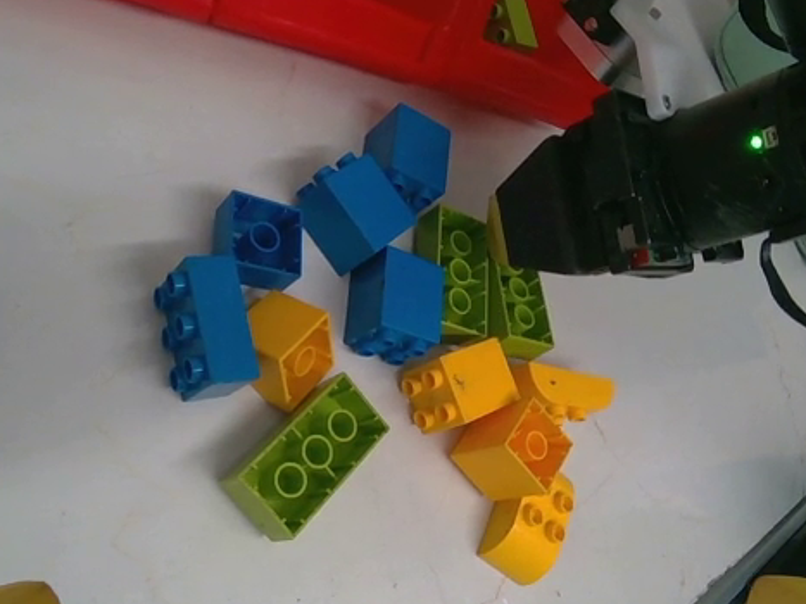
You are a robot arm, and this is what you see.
Before I go further, how long is the blue brick seen at <201, 299> in cm?
Answer: 5.0 centimetres.
Edge to edge, how wide is the blue brick seen at <201, 299> in cm?
Answer: 3.2 centimetres.
Which sits closer to the camera, the blue brick seen at <201, 299> or the lime green brick seen at <518, 320>, in this frame?
Answer: The blue brick.
